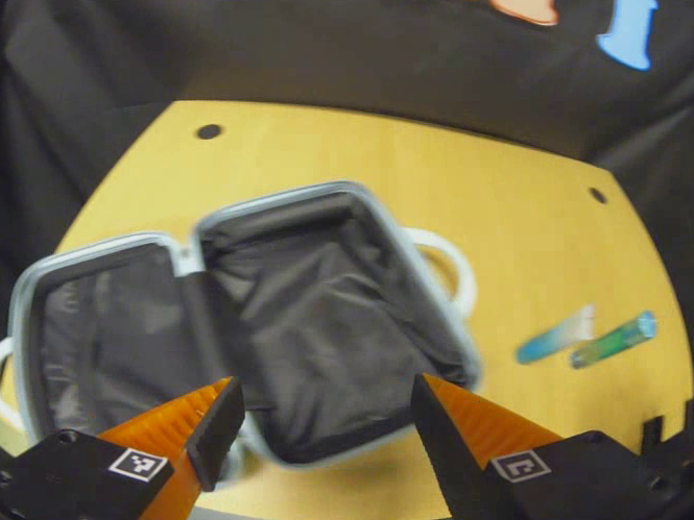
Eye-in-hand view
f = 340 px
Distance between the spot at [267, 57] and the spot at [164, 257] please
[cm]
45.2 centimetres.
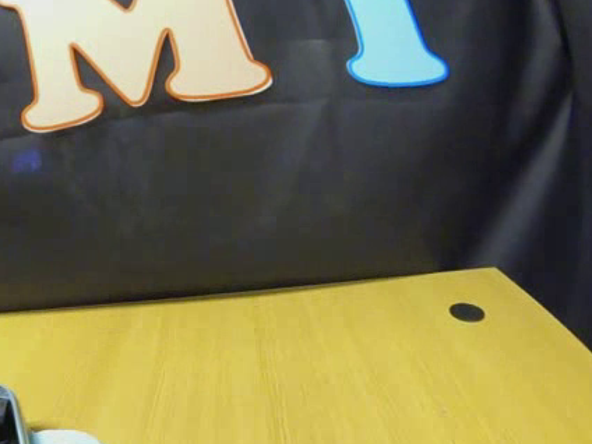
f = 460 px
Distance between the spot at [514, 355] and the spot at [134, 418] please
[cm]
50.6 centimetres.
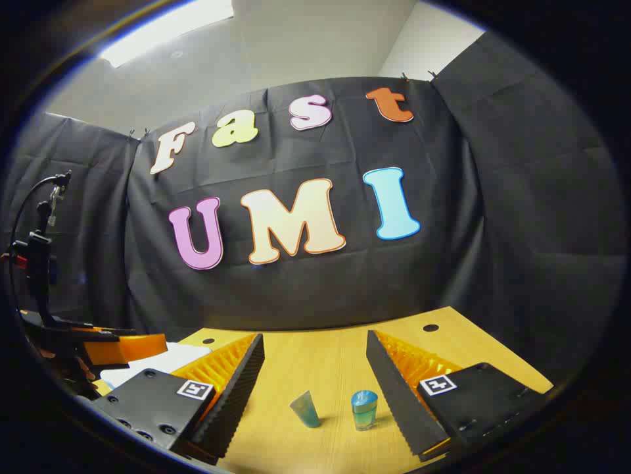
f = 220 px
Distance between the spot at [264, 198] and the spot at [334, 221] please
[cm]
28.8 centimetres.
